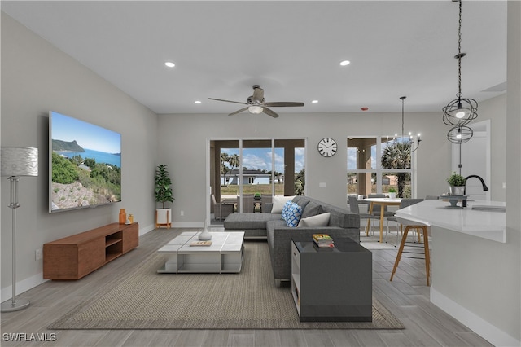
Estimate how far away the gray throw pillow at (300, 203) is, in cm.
478.5
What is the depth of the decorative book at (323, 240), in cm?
240.2
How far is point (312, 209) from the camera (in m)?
3.745
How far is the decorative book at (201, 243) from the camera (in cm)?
352.6
